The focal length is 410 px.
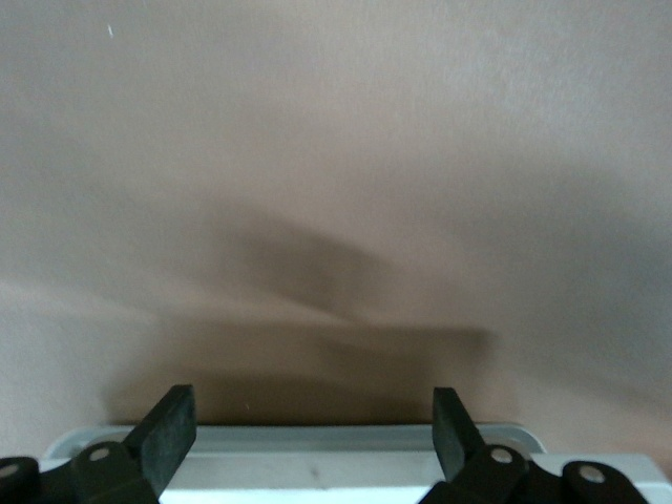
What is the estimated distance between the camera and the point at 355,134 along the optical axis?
0.563 ft

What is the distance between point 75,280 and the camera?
204 mm

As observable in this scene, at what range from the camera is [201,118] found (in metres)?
0.168

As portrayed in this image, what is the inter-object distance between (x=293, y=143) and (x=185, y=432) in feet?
0.390

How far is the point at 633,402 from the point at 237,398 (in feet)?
0.784

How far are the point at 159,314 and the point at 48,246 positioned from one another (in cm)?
6.1

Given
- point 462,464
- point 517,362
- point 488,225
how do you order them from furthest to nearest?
point 517,362 > point 488,225 > point 462,464

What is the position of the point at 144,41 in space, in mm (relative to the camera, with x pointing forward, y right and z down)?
(155, -75, -83)

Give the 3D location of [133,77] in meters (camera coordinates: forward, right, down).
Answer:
(0.161, -0.082, -0.071)

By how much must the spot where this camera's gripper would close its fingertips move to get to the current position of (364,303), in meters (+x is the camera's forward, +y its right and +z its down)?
(0.046, 0.024, -0.038)

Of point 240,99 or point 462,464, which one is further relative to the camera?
point 240,99

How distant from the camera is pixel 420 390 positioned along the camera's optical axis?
239 millimetres

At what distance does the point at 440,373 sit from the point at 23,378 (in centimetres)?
24.1

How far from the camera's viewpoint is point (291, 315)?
21.4 cm

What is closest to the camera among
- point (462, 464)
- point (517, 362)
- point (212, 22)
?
point (462, 464)

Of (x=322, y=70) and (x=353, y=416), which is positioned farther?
(x=353, y=416)

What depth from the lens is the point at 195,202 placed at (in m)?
0.185

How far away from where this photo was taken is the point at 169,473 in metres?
0.126

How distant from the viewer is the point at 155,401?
0.242m

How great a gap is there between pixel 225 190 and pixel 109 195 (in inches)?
2.09

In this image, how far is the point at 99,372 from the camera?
23.2 centimetres

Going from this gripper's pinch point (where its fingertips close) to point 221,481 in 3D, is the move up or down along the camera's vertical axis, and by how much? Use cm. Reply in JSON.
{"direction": "down", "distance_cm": 5.1}

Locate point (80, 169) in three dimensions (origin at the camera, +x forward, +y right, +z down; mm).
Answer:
(178, -114, -38)

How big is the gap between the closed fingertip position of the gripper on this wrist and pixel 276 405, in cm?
8.9

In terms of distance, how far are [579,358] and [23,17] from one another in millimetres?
303

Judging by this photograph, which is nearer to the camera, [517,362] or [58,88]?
[58,88]

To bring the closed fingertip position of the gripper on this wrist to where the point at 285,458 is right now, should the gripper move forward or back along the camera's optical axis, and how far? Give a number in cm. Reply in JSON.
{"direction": "forward", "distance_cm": 5.0}
